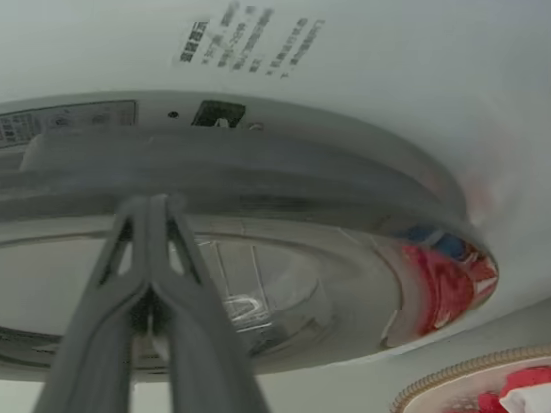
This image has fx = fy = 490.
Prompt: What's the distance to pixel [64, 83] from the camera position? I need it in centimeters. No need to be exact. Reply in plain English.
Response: About 18 centimeters from the camera.

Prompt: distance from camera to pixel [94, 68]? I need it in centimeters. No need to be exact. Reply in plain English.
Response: Somewhere near 18 centimeters.

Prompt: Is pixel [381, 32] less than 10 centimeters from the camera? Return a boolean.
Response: False

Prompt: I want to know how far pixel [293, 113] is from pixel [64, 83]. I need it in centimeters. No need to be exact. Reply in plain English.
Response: Close to 10 centimeters.

